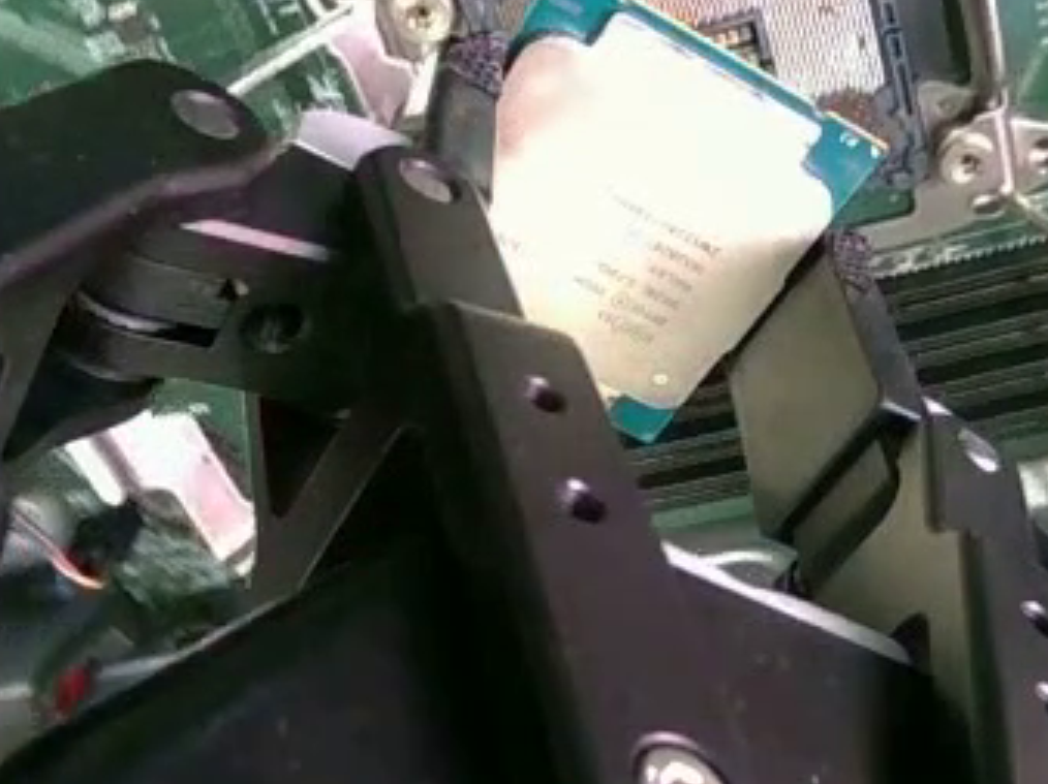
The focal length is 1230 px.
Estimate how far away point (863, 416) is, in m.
0.13
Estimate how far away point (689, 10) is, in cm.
17.4
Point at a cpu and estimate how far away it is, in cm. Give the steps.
Position in the image: (649, 193)
Endpoints: (518, 35), (768, 302)
Size in the image = sqrt((768 - 518)**2 + (302 - 35)**2) = 366 px
Actual size ~ 4.6 cm
Distance = focal length * actual size / size in the image = 1230 * 4.6 / 366 = 15.5 cm
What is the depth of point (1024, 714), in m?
0.08
